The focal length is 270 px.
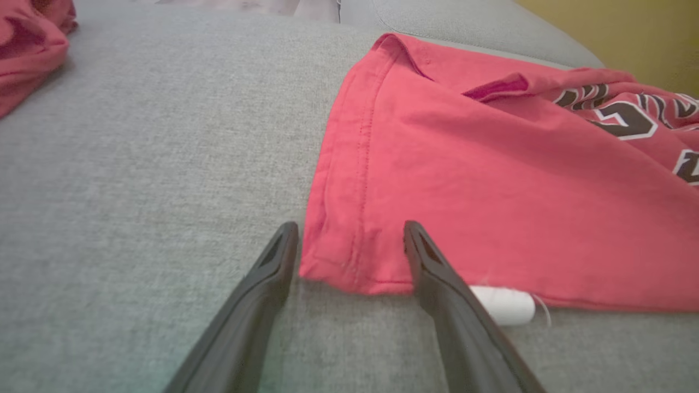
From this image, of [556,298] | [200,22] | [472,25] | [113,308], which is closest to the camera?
[113,308]

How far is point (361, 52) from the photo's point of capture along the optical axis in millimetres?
219

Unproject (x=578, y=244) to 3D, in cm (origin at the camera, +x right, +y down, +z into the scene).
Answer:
(10.3, 1.6, 11.7)

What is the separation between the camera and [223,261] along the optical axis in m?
0.092

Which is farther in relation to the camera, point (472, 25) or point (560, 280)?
point (472, 25)

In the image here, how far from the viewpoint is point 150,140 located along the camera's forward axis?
119mm

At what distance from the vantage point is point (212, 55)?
0.178 meters

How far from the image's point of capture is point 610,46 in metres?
0.598

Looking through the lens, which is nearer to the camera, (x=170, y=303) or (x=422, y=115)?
(x=170, y=303)

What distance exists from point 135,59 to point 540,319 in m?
0.256

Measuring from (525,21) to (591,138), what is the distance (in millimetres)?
694

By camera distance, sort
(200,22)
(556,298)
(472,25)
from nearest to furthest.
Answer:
(556,298) < (200,22) < (472,25)

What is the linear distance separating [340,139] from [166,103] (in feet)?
0.307

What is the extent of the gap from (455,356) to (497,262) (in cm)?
5.4

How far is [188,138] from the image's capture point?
12.3 centimetres

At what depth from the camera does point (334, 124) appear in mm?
141

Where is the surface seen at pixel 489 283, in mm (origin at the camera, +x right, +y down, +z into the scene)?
(53, 28, 100)

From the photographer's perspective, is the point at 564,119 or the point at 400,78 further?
the point at 400,78

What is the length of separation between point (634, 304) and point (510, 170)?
0.077 metres

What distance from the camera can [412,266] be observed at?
9.1cm

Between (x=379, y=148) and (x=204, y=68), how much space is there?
0.125 meters

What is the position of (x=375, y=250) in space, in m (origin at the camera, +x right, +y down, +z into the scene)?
(0.010, 0.016, 0.102)

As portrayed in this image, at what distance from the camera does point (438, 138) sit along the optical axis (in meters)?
0.144
